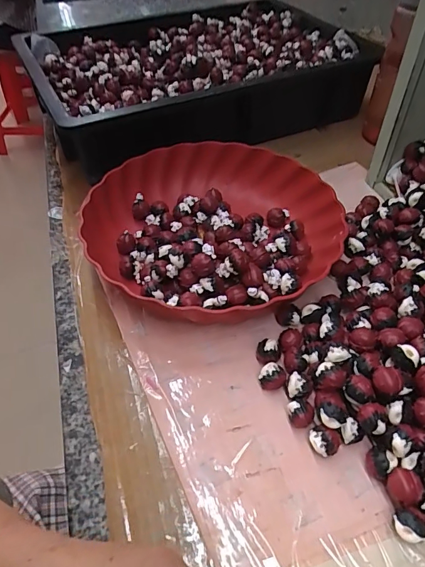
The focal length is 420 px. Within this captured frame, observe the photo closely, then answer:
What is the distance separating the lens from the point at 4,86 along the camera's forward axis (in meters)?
2.429

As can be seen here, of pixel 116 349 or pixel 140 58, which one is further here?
pixel 140 58

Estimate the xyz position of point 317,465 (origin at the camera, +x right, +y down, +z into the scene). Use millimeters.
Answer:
(72, 125, 286)

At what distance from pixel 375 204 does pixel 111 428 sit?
0.362 meters

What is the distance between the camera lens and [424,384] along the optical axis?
0.922 ft

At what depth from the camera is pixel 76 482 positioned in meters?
0.285

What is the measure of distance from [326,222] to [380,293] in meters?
0.104

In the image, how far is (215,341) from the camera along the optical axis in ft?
1.161

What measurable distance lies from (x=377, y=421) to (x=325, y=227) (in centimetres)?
20.9

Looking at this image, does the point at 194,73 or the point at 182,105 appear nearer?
the point at 182,105

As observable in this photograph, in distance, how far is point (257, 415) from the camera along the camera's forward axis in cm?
31.0

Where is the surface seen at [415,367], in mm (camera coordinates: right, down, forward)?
(143, 59, 295)

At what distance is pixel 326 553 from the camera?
0.248m

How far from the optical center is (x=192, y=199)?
1.484ft

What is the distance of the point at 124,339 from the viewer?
35.7cm

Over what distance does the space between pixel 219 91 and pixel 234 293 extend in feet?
0.970

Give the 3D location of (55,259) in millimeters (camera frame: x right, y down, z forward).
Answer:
(-165, -25, 439)

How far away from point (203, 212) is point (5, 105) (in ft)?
8.352

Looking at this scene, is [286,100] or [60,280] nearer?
[60,280]

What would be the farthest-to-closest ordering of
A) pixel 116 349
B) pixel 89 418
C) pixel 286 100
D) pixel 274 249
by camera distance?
pixel 286 100 → pixel 274 249 → pixel 116 349 → pixel 89 418

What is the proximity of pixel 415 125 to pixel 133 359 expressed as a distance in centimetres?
38.8

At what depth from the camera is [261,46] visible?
2.085ft

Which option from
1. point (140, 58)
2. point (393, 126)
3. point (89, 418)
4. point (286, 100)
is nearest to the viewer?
point (89, 418)
